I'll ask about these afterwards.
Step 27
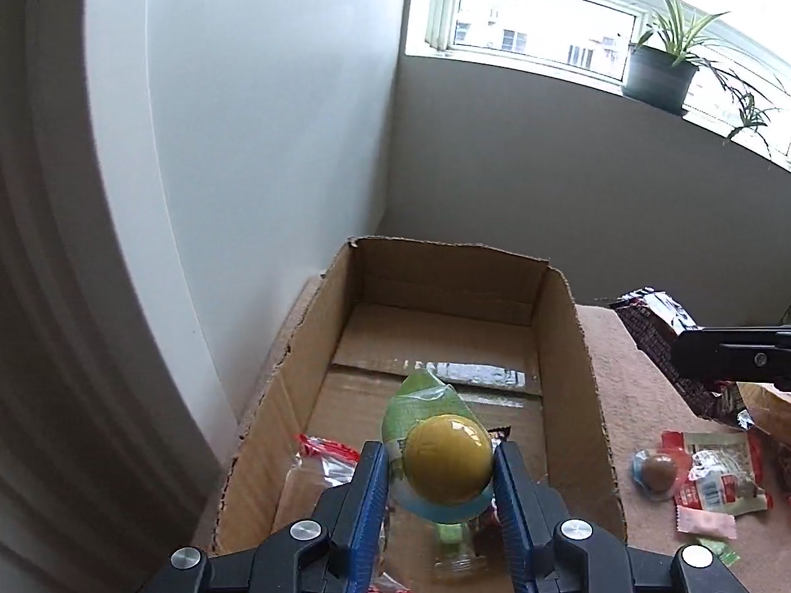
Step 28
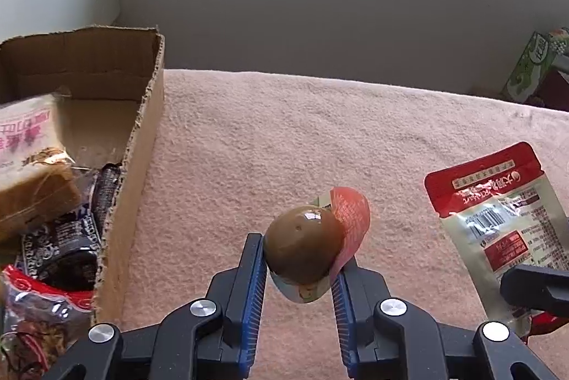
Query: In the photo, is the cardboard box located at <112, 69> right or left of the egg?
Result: left
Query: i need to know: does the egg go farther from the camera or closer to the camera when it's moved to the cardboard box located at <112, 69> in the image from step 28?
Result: farther
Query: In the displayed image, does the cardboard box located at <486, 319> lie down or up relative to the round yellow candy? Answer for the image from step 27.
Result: up
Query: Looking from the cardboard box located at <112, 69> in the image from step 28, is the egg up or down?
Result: down
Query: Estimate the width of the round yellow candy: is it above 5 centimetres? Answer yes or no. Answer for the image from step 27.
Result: No
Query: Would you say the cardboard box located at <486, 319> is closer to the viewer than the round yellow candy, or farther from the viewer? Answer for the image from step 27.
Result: farther
